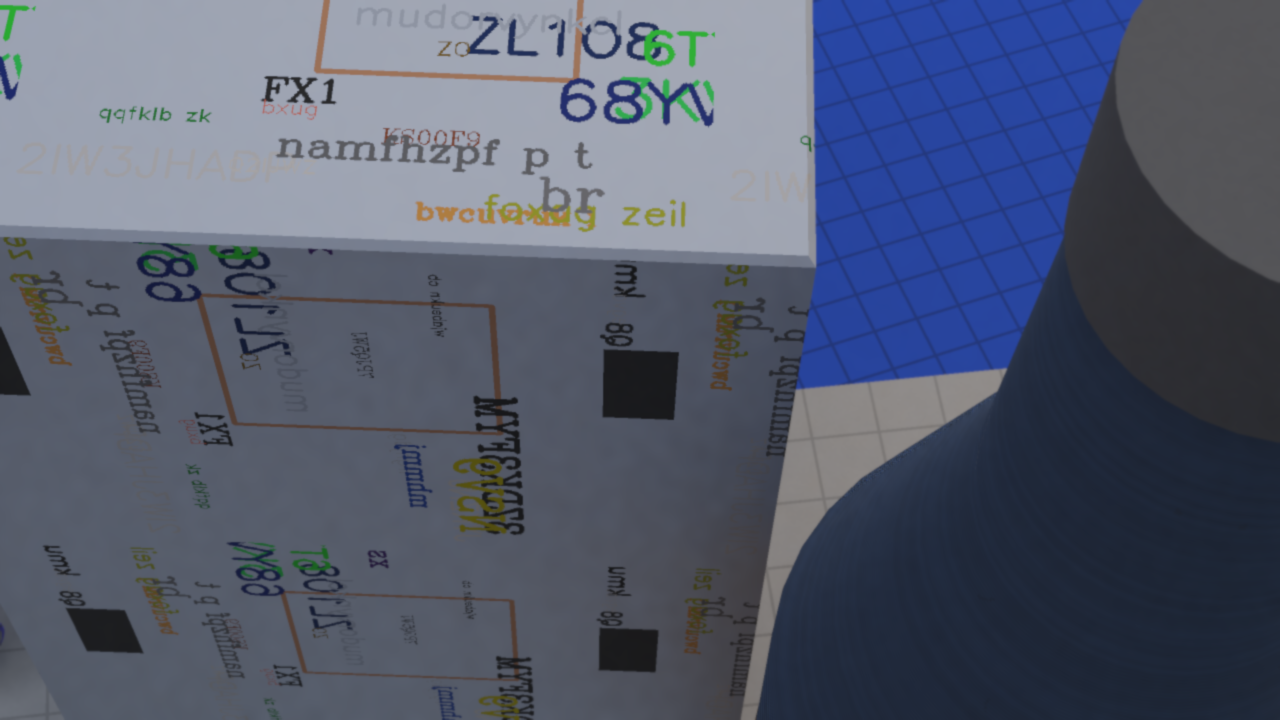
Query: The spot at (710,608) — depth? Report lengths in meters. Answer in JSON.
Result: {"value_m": 0.268}
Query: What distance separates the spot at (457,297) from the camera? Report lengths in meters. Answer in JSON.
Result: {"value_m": 0.209}
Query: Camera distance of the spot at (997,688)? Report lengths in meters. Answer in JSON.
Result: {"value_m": 0.182}
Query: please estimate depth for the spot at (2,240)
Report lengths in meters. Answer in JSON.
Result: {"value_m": 0.203}
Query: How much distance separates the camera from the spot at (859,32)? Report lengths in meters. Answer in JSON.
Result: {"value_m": 0.437}
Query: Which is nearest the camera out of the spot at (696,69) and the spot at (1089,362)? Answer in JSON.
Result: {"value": "spot at (1089,362)"}
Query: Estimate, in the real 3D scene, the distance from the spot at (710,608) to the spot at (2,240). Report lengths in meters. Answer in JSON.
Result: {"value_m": 0.104}
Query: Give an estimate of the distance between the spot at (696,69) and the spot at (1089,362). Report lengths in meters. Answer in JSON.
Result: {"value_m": 0.074}
